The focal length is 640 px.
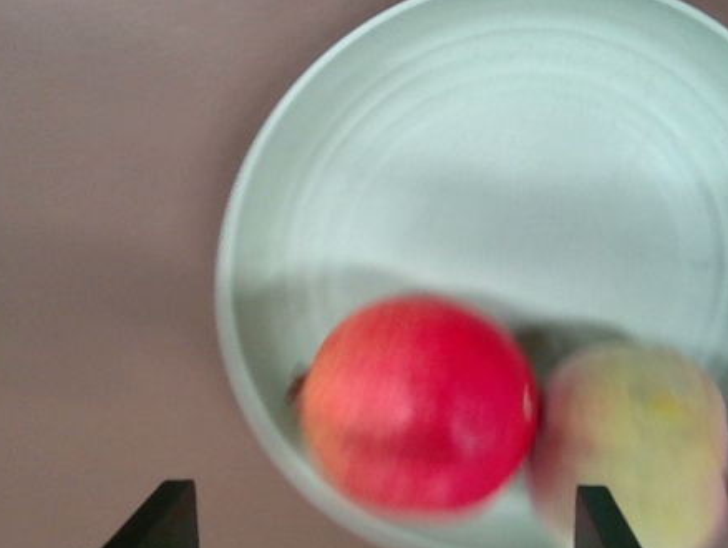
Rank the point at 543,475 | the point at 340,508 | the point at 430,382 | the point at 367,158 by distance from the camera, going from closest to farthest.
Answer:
1. the point at 430,382
2. the point at 543,475
3. the point at 367,158
4. the point at 340,508

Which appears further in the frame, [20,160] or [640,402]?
[20,160]

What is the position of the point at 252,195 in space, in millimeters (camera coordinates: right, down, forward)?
(-39, -28, 234)

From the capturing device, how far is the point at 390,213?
9.86 inches

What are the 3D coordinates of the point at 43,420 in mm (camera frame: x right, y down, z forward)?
(-135, 62, 289)

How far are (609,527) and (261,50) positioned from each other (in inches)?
7.78

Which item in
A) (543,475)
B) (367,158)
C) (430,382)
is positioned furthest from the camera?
(367,158)

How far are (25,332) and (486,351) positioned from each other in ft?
0.631

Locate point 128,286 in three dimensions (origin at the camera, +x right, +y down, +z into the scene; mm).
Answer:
(-94, 5, 270)

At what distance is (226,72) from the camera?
24.4 centimetres

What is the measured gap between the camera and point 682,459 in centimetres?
19.5

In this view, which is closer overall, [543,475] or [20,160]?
[543,475]

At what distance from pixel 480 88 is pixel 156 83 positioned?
0.121 metres

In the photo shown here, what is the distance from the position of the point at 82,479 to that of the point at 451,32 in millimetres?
244

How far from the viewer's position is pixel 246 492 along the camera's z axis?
291mm

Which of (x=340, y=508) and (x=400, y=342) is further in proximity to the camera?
(x=340, y=508)

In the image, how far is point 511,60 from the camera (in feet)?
0.758

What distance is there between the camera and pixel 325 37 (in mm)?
238

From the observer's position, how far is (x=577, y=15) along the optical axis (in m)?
0.220

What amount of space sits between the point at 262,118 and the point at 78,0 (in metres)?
0.076

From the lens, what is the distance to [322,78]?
0.227 metres

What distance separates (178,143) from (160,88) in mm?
21

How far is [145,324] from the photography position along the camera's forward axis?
0.897 ft
